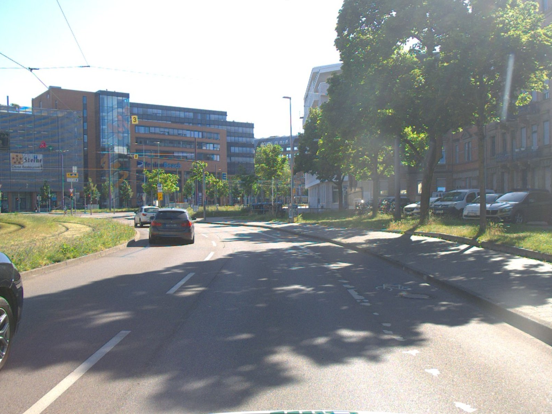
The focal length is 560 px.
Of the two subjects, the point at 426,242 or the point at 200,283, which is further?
the point at 426,242

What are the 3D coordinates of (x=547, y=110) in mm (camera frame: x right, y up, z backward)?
(22013, 7421, -44746)

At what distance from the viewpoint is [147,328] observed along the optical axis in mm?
6794

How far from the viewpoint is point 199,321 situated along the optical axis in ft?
23.9

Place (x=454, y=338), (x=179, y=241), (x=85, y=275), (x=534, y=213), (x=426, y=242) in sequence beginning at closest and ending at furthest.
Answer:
(x=454, y=338) < (x=85, y=275) < (x=426, y=242) < (x=179, y=241) < (x=534, y=213)

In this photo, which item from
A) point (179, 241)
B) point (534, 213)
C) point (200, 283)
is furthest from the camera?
point (534, 213)

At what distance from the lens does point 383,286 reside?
10.6 metres

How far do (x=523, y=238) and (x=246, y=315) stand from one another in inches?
401

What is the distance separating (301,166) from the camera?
60.1 metres

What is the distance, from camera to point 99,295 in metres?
9.39

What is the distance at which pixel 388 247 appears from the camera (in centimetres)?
1816

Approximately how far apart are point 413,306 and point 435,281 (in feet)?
9.37

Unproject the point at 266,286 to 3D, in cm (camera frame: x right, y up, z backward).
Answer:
(-17, -141, -1035)

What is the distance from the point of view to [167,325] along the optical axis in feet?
22.9

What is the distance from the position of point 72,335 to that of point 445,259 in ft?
31.9

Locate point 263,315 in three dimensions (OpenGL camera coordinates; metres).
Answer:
(-0.17, -1.43, -7.70)

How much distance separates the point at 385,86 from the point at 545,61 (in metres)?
4.83

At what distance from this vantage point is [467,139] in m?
62.5

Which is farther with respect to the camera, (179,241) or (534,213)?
(534,213)

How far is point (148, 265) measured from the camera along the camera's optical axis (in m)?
14.0

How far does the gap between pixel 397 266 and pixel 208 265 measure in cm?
478

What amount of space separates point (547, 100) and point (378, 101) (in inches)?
1296

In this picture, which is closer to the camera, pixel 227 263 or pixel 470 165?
pixel 227 263
